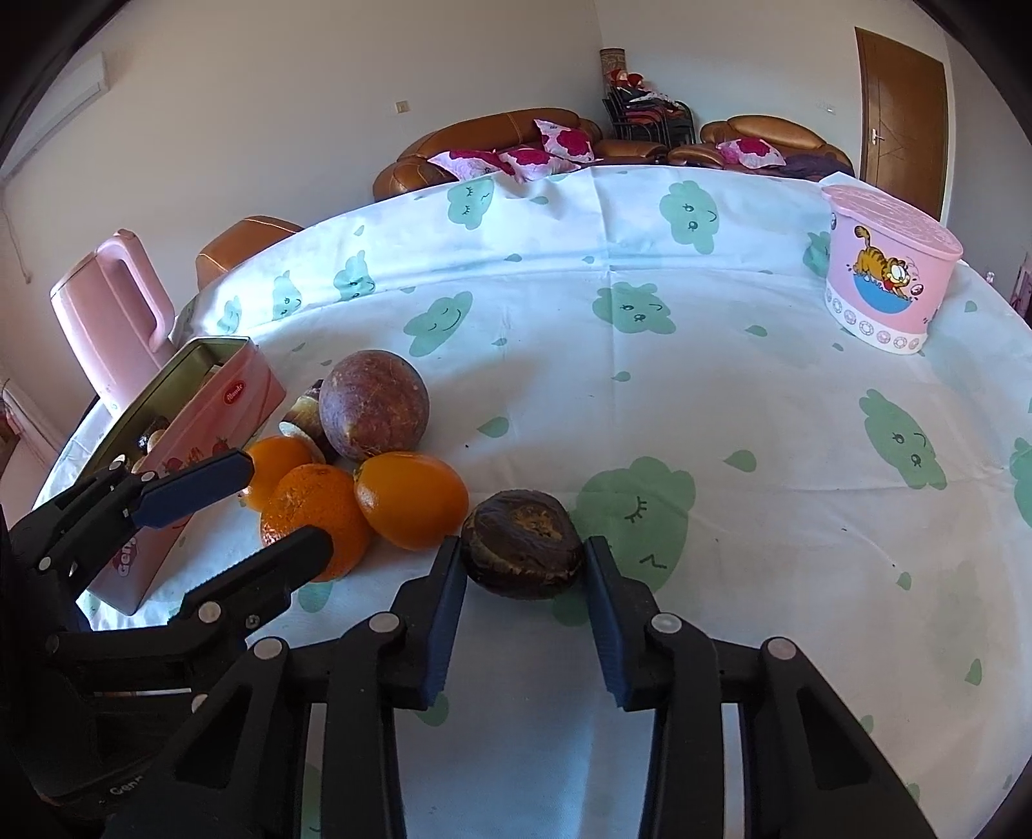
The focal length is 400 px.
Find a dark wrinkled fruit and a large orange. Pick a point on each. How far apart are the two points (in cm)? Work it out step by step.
Dark wrinkled fruit: pixel (521, 543), depth ≈ 10.6 cm
Large orange: pixel (317, 494), depth ≈ 12.4 cm
Gap across the image ≈ 7.1 cm
Depth gap = 12.4 - 10.6 = 1.8 cm
Distance = sqrt(gap across the image^2 + depth gap^2) = sqrt(7.1^2 + 1.8^2) = 7.3 cm
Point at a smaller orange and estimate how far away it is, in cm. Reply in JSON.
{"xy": [274, 455], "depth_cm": 15.2}
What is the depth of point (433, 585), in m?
0.093
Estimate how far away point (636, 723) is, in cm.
8.8
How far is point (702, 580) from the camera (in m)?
0.113
